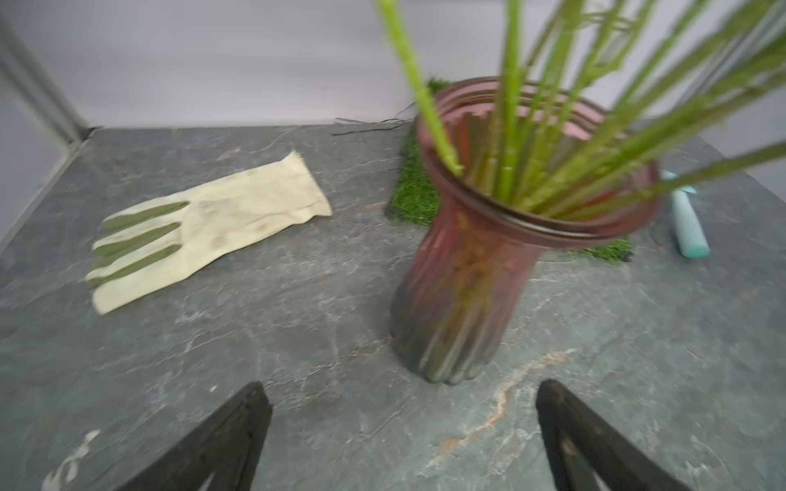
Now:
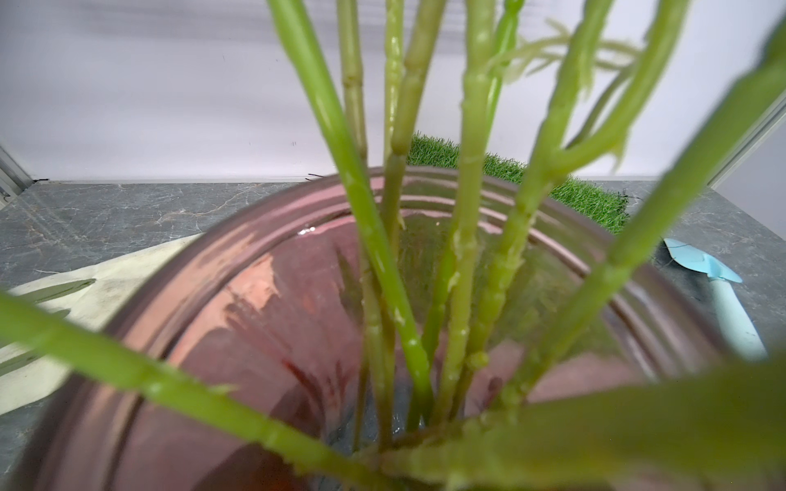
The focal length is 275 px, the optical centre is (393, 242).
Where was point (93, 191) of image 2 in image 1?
[153, 135]
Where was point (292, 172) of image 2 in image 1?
[322, 117]
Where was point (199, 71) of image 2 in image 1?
[245, 18]
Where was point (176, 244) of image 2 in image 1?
[245, 174]
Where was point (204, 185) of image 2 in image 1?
[249, 128]
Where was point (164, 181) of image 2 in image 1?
[212, 125]
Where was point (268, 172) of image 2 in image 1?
[301, 116]
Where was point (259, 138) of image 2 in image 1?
[294, 83]
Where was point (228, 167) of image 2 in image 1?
[266, 111]
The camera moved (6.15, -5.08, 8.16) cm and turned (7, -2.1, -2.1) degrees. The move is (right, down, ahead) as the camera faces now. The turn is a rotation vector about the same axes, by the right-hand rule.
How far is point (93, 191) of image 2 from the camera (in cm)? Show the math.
Same point in image 1: (153, 135)
Lens distortion: small
With the camera's turn undone = (153, 135) rotated by (-7, 2.1, 2.1) degrees = (182, 167)
Disparity in x = 182 - 93 = 89 px
Pixels from centre = 182 - 393 = -211 px
Depth = (focal length * move right - pixels from centre * move ahead) / disparity = (275 * 6.15 - (-211) * 8.16) / 89 = (1691.25 - (-1721.76)) / 89 = 3413.01 / 89 = 38.3 cm
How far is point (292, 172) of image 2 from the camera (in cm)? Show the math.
Same point in image 1: (322, 117)
Lens distortion: small
With the camera's turn undone = (322, 117) rotated by (-7, 2.1, 2.1) degrees = (339, 154)
Disparity in x = 339 - 292 = 47 px
Pixels from centre = 339 - 393 = -54 px
Depth = (focal length * move right - pixels from centre * move ahead) / disparity = (275 * 6.15 - (-54) * 8.16) / 47 = (1691.25 - (-440.64)) / 47 = 2131.89 / 47 = 45.4 cm
